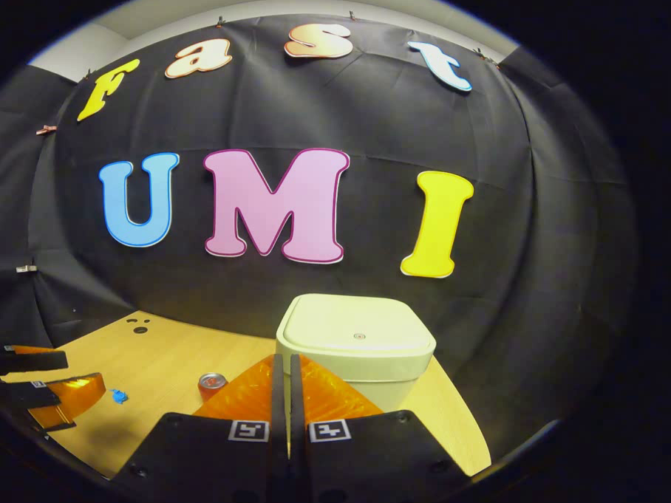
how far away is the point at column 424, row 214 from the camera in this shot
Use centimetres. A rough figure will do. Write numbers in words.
Fifty-five centimetres
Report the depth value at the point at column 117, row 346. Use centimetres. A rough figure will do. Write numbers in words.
Forty-three centimetres
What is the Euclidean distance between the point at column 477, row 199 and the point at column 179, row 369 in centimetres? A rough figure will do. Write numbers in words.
Ninety-three centimetres
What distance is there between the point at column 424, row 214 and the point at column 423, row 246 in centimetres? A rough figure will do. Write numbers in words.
Nine centimetres
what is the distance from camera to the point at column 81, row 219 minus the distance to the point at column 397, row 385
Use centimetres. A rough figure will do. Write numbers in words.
Seventeen centimetres
